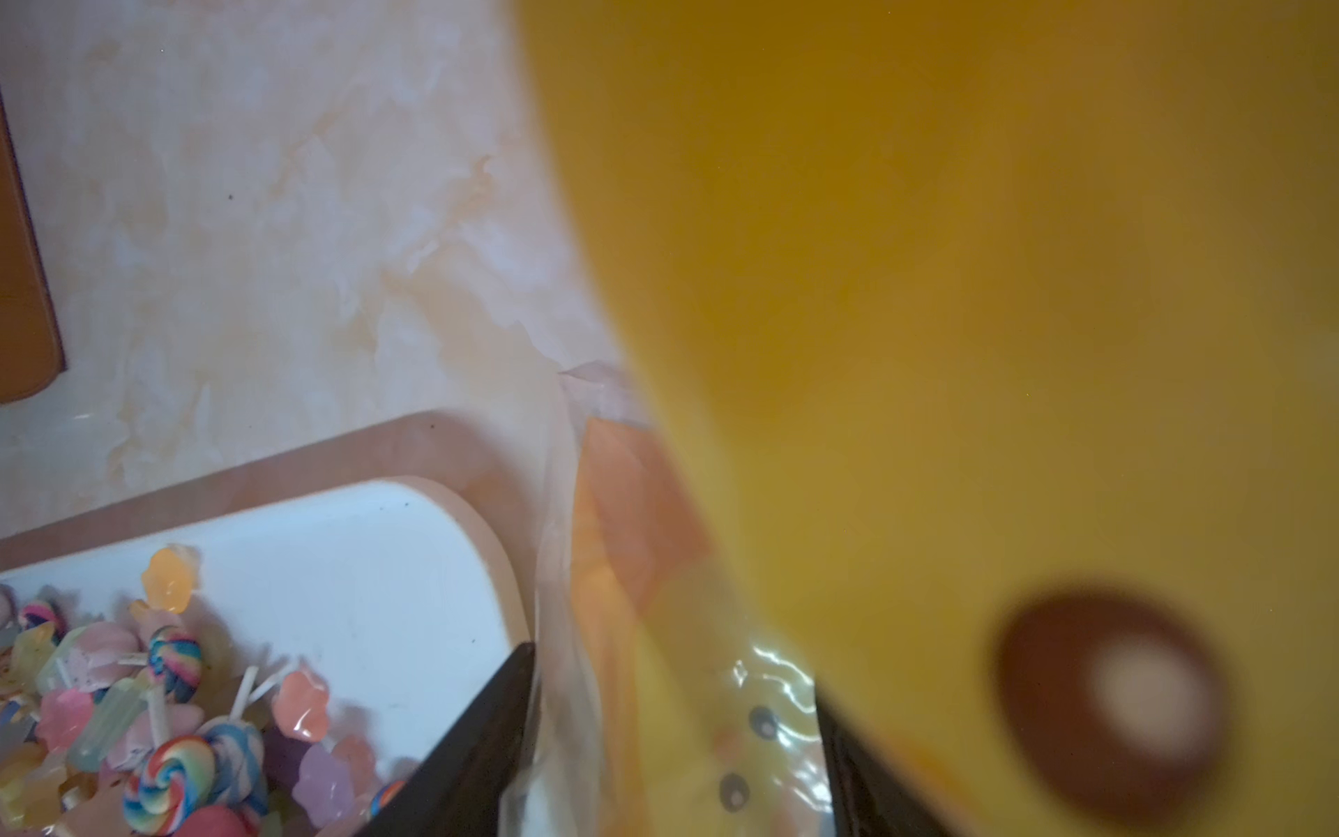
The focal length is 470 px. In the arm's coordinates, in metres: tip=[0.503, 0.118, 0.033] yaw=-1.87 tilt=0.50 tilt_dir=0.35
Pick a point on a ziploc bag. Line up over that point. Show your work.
Ziploc bag: pixel (681, 672)
Spot straight below the gripper: (693, 638)
Gap right in the picture ≈ -0.003 m
Gap up in the picture ≈ -0.007 m
Picture right, in the arm's axes = (cos(yaw), sin(yaw)) = (cos(-1.87), sin(-1.87)) = (-0.295, -0.956)
Picture up, in the arm's axes = (-sin(yaw), cos(yaw)) = (0.956, -0.295)
Move = gap right × picture right + gap up × picture up = -0.003 × (-0.295, -0.956) + (-0.007) × (0.956, -0.295) = (-0.006, 0.005) m
Target = tip + move = (0.503, 0.118) + (-0.006, 0.005) = (0.497, 0.123) m
Length of the move = √((-0.006)² + 0.005²) = 0.008 m
Lined up already (within 0.02 m)? 0.008 < 0.02, so yes
